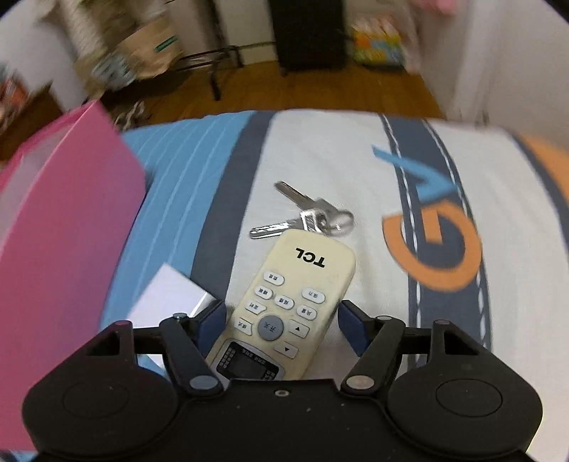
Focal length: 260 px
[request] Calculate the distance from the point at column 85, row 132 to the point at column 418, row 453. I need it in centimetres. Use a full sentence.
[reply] The 3D distance between the point at column 85, row 132 and the point at column 418, row 453 comes to 24.8 cm.
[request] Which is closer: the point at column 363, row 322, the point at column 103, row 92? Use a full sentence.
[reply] The point at column 363, row 322 and the point at column 103, row 92 differ in depth, and the closer of them is the point at column 363, row 322.
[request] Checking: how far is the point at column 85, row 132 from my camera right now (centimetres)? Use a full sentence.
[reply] The camera sees the point at column 85, row 132 at a depth of 15.0 cm.
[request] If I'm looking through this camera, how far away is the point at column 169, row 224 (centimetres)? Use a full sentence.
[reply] The range from the camera to the point at column 169, row 224 is 21.4 cm.
